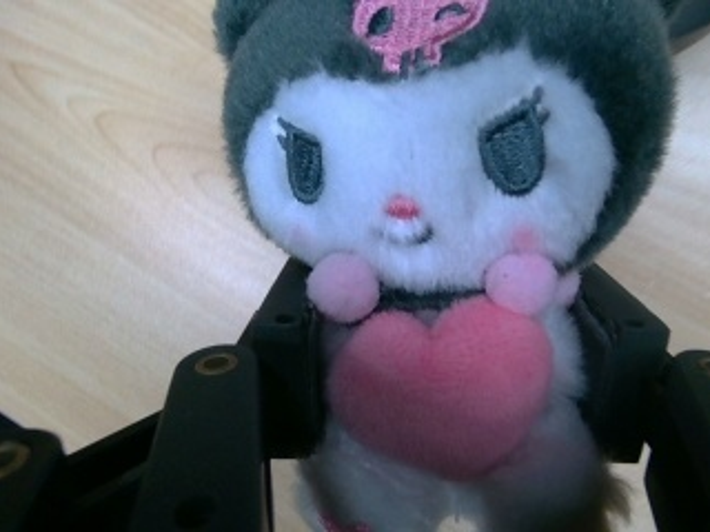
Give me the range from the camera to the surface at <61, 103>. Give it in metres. Roughly 0.22m from the viewpoint.
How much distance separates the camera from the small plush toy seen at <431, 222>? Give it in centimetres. I'd estimate 7cm.
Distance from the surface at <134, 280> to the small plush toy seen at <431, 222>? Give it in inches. About 7in apart.
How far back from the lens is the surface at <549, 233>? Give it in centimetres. Around 7cm.
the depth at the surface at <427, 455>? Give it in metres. Roughly 0.07m from the viewpoint.
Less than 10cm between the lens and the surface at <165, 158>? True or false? false
